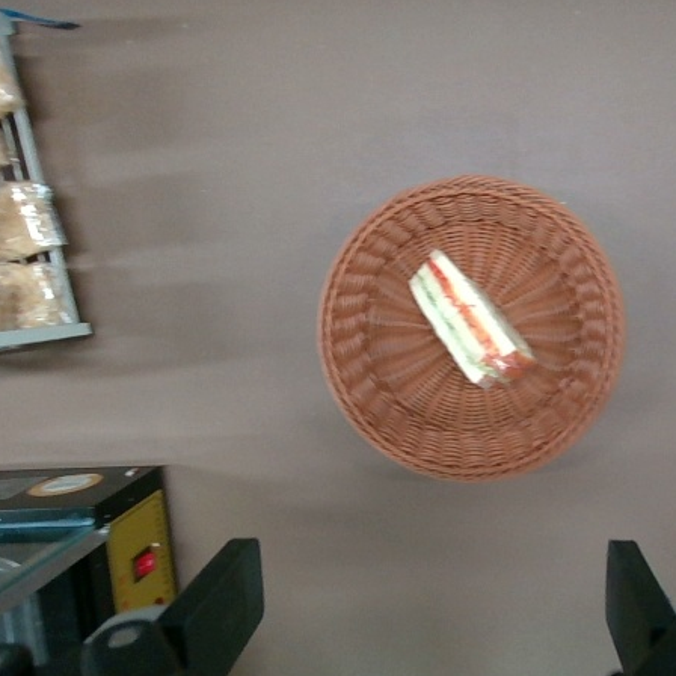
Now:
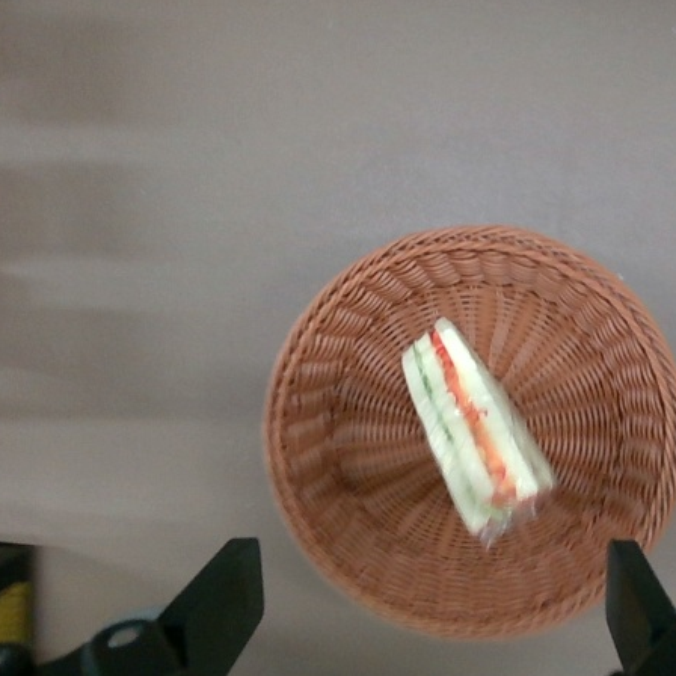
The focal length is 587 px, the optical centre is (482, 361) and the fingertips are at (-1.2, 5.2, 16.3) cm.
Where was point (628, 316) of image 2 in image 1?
[567, 227]
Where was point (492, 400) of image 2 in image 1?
[478, 298]
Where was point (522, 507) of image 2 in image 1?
[507, 362]
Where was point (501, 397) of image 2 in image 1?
[485, 297]
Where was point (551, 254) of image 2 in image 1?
[505, 190]
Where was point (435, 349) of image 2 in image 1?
[432, 272]
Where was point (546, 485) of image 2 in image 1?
[522, 349]
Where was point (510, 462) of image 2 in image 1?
[494, 333]
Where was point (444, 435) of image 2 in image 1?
[447, 326]
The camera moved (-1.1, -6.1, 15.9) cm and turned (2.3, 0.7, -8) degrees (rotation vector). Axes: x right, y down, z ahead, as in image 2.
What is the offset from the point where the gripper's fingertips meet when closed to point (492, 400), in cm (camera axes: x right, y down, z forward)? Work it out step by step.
Match in image 1: (478, 298)
Lens distortion: small
Without the rotation = (478, 298) rotated by (-2.3, -0.7, 8) degrees = (478, 321)
Parallax in y = 321 - 400 = -79 px
Pixels from centre = 321 - 361 = -40 px
Depth = (focal length · move down - pixels from centre · move ahead) / parallax = (587 · (-6.1) - (-40) · 15.9) / (-79) = (-3580.7 - (-636)) / (-79) = -2944.7 / (-79) = 37.3 cm
Right of the camera = (x - centre x) · depth / focal length = (492 - 482) · 37.3 / 587 = 0.6 cm
Down from the camera = (y - centre y) · depth / focal length = (400 - 361) · 37.3 / 587 = 2.5 cm
From the fingertips = (right, down, depth) - fingertips = (0.6, 2.5, 37.3) - (-1.2, 5.2, 16.3) = (1.8, -2.7, 21.0) cm
Would the fingertips close on that exact spot? no
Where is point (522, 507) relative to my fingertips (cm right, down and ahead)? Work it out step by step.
Match in image 1: (507, 362)
Lens distortion: small
Without the rotation = (507, 362) rotated by (-2.3, -0.7, 8) degrees = (498, 388)
Parallax in y = 388 - 507 = -119 px
Pixels from centre = 388 - 361 = 27 px
Depth = (focal length · move down - pixels from centre · move ahead) / parallax = (587 · (-6.1) - 27 · 15.9) / (-119) = (-3580.7 - 429.3) / (-119) = -4010 / (-119) = 33.7 cm
Right of the camera = (x - centre x) · depth / focal length = (522 - 482) · 33.7 / 587 = 2.3 cm
Down from the camera = (y - centre y) · depth / focal length = (507 - 361) · 33.7 / 587 = 8.4 cm
From the fingertips = (right, down, depth) - fingertips = (2.3, 8.4, 33.7) - (-1.2, 5.2, 16.3) = (3.5, 3.2, 17.4) cm
Would the fingertips close on that exact spot? no
